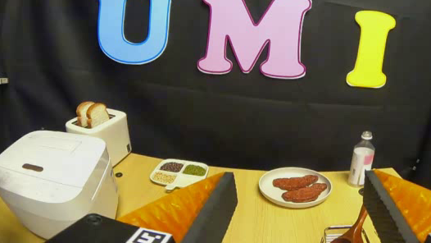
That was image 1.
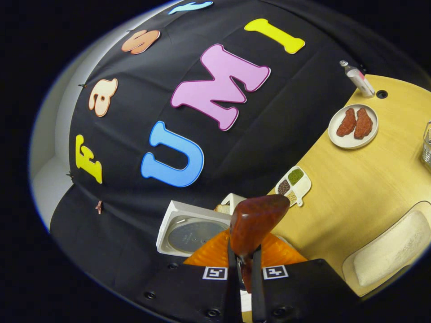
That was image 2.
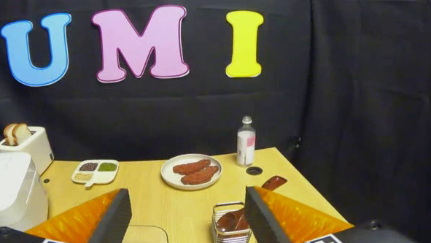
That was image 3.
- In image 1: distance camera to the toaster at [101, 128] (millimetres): 740
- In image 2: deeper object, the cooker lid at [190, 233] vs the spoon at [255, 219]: cooker lid
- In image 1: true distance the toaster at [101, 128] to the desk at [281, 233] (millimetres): 564
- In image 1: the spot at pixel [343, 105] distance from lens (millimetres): 868
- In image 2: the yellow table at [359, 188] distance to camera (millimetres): 242
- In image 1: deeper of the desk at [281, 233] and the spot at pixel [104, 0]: spot at pixel [104, 0]
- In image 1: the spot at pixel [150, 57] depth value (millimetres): 862
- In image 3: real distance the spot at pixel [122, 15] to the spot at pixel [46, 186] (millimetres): 770
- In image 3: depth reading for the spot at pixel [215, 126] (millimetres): 1029
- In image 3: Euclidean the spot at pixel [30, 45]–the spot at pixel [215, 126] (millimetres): 864
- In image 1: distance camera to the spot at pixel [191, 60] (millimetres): 857
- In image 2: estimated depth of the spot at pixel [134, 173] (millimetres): 675
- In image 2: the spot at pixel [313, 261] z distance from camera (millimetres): 51
